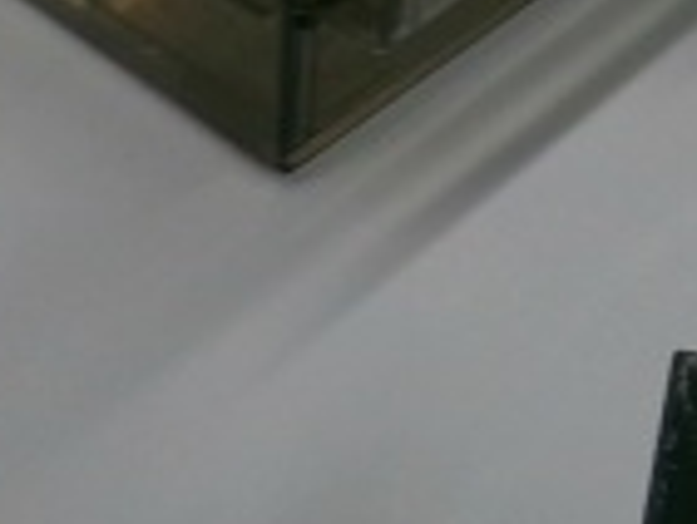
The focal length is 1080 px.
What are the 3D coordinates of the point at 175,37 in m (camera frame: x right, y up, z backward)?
(-0.033, 0.043, -0.207)

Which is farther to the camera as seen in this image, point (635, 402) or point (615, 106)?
point (615, 106)

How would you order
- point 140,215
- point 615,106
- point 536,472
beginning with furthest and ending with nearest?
point 615,106 → point 140,215 → point 536,472

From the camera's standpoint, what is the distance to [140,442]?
0.169 metres

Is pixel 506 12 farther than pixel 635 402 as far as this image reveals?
Yes

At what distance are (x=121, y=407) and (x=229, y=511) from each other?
26mm

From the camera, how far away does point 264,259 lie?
0.196 meters

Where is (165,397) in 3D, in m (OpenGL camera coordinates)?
(-0.030, -0.022, -0.175)

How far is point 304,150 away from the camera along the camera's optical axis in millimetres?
208

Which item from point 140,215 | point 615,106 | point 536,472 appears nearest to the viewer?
point 536,472

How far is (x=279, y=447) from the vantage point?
17.1cm

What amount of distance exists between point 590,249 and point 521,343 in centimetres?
2.5

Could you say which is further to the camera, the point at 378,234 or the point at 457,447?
the point at 378,234

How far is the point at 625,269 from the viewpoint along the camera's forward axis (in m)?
0.201

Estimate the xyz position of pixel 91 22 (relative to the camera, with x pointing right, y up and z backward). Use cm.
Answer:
(-5.4, 5.1, -22.5)

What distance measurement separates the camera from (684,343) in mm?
192

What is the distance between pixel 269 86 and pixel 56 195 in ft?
0.150

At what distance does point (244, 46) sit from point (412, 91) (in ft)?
0.153

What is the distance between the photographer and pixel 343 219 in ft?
0.669

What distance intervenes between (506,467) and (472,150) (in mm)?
69

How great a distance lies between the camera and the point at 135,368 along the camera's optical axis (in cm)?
17.8

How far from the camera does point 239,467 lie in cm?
16.8

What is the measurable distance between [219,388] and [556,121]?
3.53 inches
